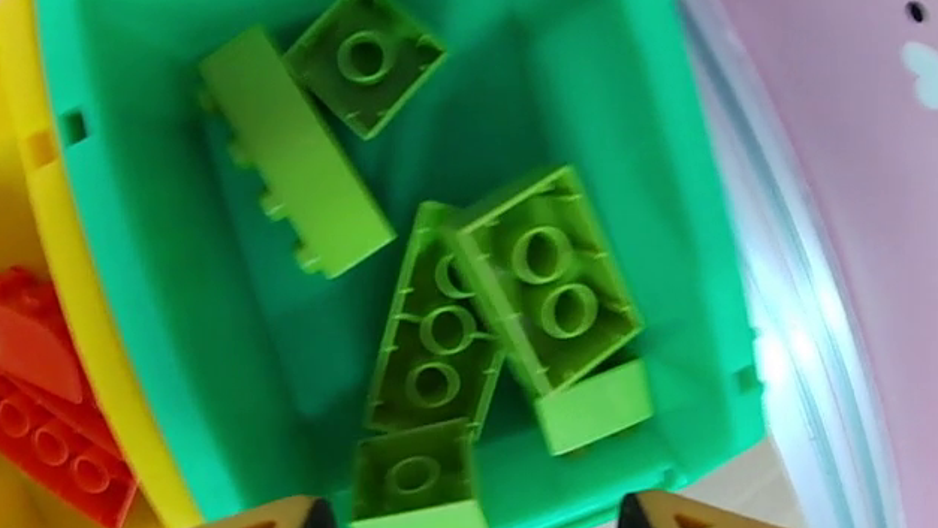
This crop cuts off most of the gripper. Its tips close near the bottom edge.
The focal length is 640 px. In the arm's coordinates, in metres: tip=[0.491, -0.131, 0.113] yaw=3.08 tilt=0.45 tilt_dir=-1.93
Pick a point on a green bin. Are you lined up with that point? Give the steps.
Green bin: pixel (118, 44)
Going straight down, the gripper lands at: (434, 382)
Gap right in the picture ≈ -0.070 m
Gap up in the picture ≈ 0.085 m
Picture right, in the arm's axes = (cos(yaw), sin(yaw)) = (cos(3.08), sin(3.08)) = (-0.998, 0.062)
Picture up, in the arm's axes = (-sin(yaw), cos(yaw)) = (-0.062, -0.998)
Move = gap right * picture right + gap up * picture up = -0.070 * (-0.998, 0.062) + 0.085 * (-0.062, -0.998) = (0.065, -0.089) m
Goal = tip + move = (0.491, -0.131) + (0.065, -0.089) = (0.556, -0.220) m
Length of the move = sqrt(0.065^2 + (-0.089)^2) = 0.110 m
Lined up (within 0.02 m)? 0.110 >= 0.02, so no
